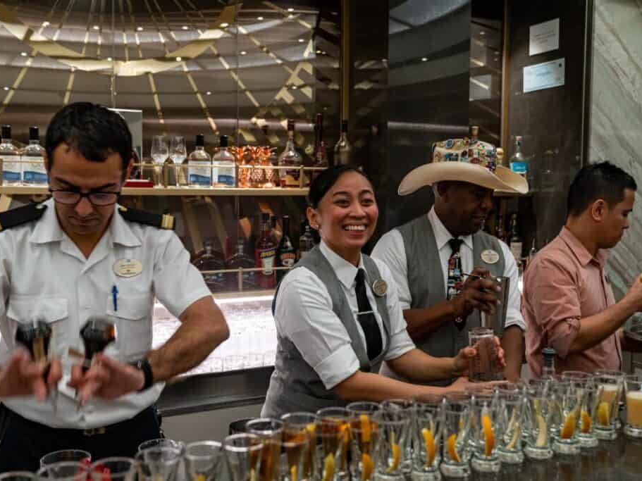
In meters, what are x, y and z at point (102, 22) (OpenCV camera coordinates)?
(-1.14, -1.13, 3.71)

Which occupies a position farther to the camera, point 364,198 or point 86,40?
point 86,40

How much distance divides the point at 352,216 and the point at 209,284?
171 cm

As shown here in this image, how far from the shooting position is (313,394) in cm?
224

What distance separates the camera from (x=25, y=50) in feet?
11.8

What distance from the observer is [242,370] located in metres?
3.48

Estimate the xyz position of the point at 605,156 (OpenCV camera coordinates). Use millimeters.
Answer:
(1778, -524, 4407)

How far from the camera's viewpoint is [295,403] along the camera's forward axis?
225 cm

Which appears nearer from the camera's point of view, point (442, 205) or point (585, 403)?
point (585, 403)

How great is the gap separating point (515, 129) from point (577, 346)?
2457mm

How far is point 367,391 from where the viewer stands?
82.6 inches

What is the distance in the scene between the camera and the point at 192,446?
1.43 m

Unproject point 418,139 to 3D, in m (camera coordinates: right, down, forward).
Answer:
(0.55, -0.57, 4.01)

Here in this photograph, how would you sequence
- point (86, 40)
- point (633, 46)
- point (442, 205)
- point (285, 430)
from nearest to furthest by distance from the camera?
point (285, 430)
point (442, 205)
point (86, 40)
point (633, 46)

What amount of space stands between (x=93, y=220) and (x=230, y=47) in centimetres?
238

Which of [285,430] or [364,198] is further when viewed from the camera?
[364,198]

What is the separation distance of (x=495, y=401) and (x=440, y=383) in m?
1.09

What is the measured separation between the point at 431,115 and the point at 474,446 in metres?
2.63

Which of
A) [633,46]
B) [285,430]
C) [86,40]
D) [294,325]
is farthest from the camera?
[633,46]

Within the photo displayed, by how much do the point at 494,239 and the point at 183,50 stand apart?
2.02m

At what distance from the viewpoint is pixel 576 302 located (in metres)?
2.72

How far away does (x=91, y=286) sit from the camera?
2055 mm

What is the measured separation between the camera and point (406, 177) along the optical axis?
3144 millimetres
